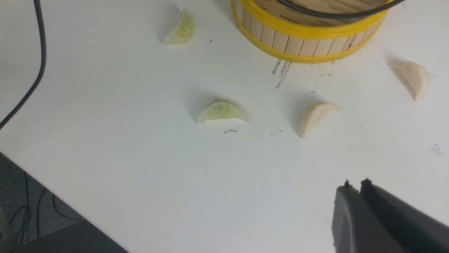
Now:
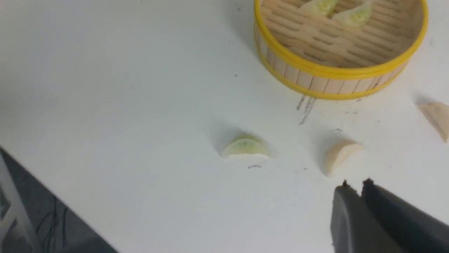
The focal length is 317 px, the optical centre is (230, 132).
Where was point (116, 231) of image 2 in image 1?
[90, 199]
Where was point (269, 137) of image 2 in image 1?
[245, 102]
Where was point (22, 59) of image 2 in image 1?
out of view
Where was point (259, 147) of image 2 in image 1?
[235, 111]
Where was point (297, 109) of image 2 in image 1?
[273, 73]
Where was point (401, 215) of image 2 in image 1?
on the gripper
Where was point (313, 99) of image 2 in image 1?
[288, 63]
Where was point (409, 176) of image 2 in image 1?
[381, 135]
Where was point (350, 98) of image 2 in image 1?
[325, 61]
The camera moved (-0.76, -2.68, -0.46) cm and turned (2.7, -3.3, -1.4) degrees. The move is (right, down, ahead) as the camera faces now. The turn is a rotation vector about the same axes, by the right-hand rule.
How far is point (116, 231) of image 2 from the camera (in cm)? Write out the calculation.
In image 1: (90, 199)
Lens distortion: small
With the camera's turn undone = (90, 199) rotated by (-2.7, 3.3, 1.4) degrees = (108, 210)
Disparity in y = 210 - 231 = -21 px
Pixels from centre = 210 - 132 = 78 px
Depth = (focal length × move down - pixels from centre × move ahead) / disparity = (317 × (-2.68) - 78 × (-0.46)) / (-21) = (-849.56 - (-35.88)) / (-21) = -813.68 / (-21) = 38.7 cm
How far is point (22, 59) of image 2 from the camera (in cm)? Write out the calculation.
In image 1: out of view, so can't triangulate
Depth by eye ≈ 49.8 cm
